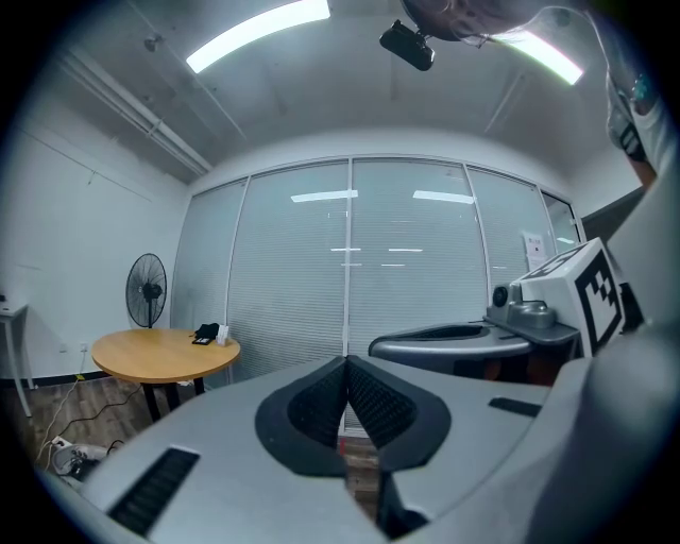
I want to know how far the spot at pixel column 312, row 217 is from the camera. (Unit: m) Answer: Approx. 1.231m
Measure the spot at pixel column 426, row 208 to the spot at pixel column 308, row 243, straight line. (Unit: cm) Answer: Approx. 95.7cm
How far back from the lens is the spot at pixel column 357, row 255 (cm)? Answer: Approx. 113.3cm
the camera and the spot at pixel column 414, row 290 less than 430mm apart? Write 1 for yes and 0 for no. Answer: 0
